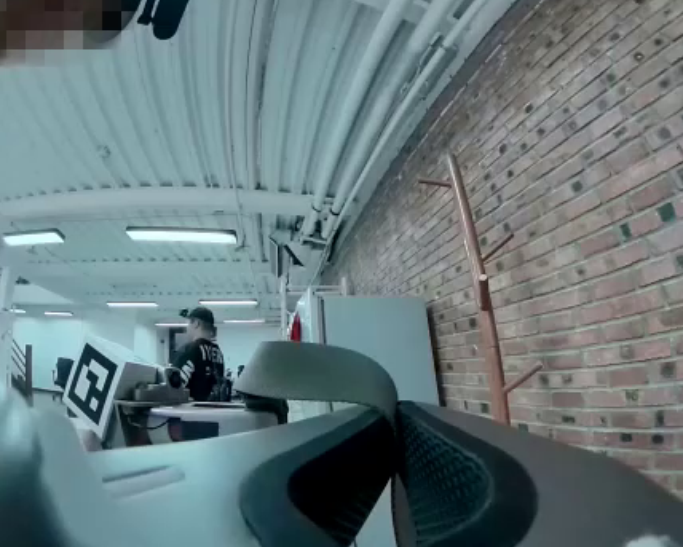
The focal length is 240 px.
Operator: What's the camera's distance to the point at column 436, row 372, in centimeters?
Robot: 105.0 cm
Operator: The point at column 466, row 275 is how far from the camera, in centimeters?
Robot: 88.7 cm
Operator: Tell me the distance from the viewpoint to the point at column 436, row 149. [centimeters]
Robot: 112.3 cm
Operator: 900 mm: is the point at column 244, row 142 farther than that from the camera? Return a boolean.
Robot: true
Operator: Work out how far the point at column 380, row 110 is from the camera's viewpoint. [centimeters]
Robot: 121.3 cm
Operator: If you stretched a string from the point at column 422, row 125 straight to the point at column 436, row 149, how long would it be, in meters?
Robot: 0.276 m
